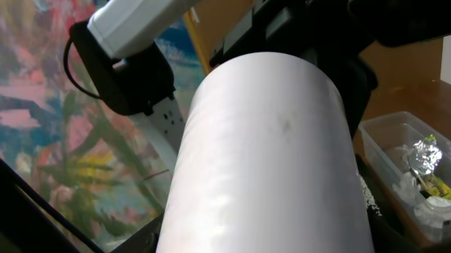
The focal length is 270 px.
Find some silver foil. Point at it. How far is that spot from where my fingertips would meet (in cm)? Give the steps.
Where the fingertips would meet: at (258, 234), depth: about 9.5 cm
Silver foil: at (426, 155), depth: about 56.5 cm
Forward = object depth - fingertip depth = 56.5 - 9.5 = 47.0 cm
Right of the fingertips: about 35.9 cm
Down from the fingertips: about 0.6 cm
Distance = sqrt(forward^2 + right^2 + down^2) = sqrt(47.0^2 + 35.9^2 + 0.6^2) = 59.1 cm
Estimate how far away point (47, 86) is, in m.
0.986
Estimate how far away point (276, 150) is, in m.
0.072
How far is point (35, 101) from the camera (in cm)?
101.5
